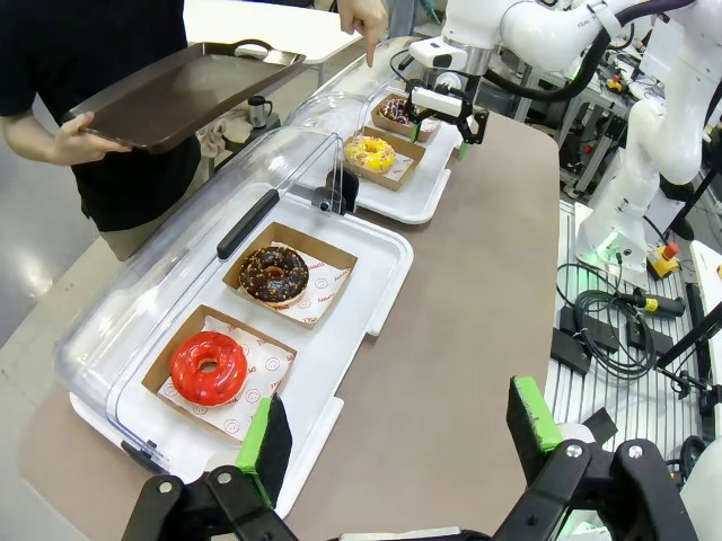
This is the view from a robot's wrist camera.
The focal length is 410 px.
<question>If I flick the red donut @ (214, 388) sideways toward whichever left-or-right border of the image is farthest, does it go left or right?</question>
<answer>right</answer>
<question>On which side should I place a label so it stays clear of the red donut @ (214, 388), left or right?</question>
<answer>right</answer>
